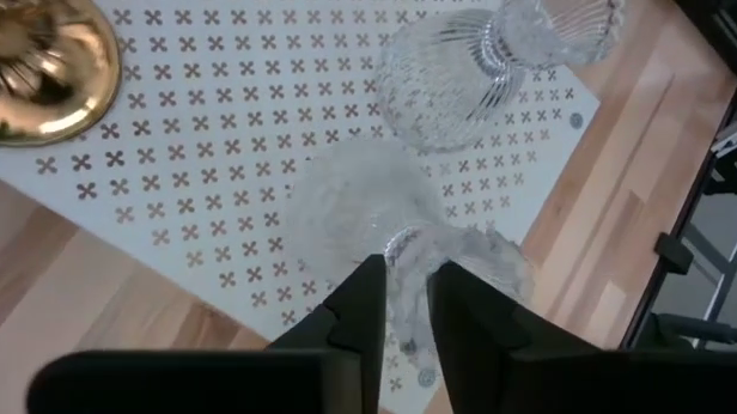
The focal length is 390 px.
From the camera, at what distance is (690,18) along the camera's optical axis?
20.29 inches

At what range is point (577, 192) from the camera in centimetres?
44.0

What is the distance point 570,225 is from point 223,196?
395 mm

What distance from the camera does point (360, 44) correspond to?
0.20m

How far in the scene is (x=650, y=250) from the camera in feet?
1.58

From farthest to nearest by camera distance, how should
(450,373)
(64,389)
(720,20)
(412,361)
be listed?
1. (720,20)
2. (412,361)
3. (450,373)
4. (64,389)

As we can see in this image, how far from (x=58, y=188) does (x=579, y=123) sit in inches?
10.82

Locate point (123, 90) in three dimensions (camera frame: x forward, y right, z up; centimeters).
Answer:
(15.9, -10.1, 4.8)

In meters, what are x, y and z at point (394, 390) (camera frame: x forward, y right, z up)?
(0.195, 0.013, -0.093)

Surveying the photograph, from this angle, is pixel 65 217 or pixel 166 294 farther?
pixel 166 294

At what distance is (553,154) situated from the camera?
23.5 cm

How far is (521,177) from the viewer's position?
0.743 feet

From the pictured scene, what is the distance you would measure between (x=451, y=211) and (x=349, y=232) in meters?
0.06

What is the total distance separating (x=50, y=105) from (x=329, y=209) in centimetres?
11.4

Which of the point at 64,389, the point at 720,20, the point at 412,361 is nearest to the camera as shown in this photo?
the point at 64,389

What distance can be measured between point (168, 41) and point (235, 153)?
54mm

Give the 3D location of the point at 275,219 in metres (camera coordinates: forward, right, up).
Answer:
(0.179, -0.042, -0.006)

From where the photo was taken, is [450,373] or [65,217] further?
[65,217]

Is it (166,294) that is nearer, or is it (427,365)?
(427,365)

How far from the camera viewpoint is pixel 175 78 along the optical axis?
0.17 m

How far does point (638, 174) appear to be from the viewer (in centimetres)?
47.6

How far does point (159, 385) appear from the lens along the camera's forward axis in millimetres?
36

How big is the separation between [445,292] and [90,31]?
165mm
